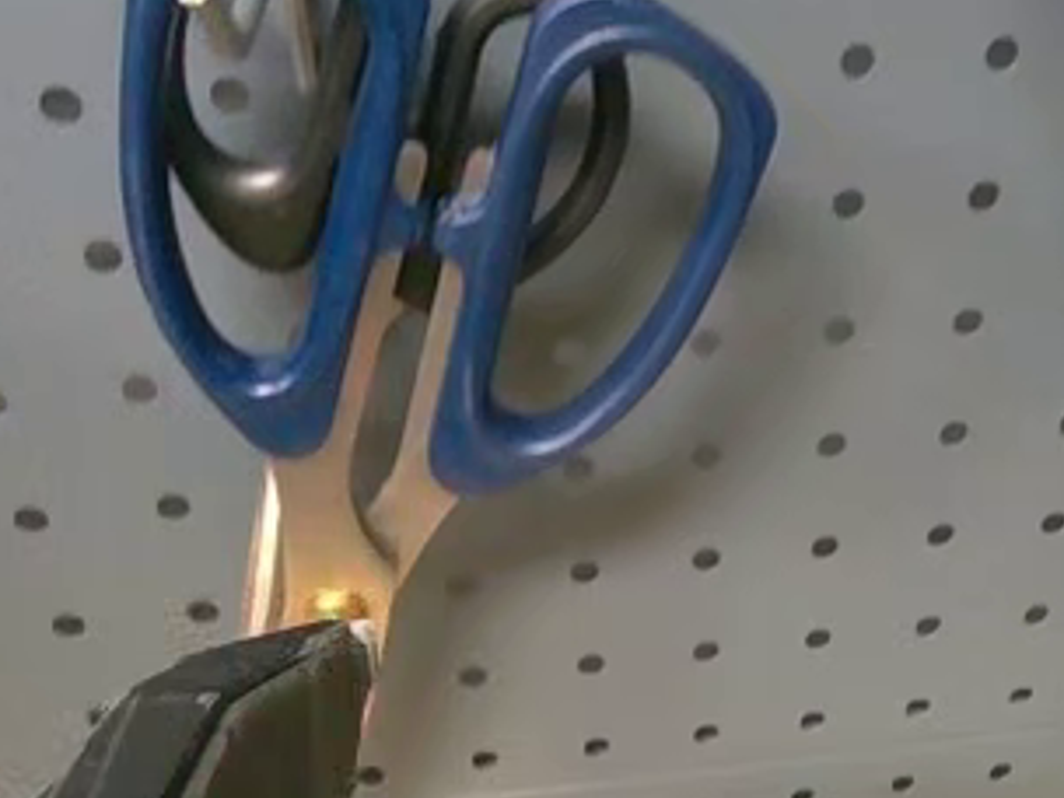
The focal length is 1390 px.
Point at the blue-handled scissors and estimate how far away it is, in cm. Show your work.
Pixel: (400, 246)
Endpoints: (128, 207), (658, 376)
Size in the image = √((658 - 128)² + (376 - 207)²) = 556 px
Actual size ≈ 8.0 cm
Distance from the camera = focal length · actual size / size in the image = 1390 · 8.0 / 556 = 20.0 cm
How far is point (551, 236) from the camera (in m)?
0.215
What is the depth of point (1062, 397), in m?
0.268
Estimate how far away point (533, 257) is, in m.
0.215
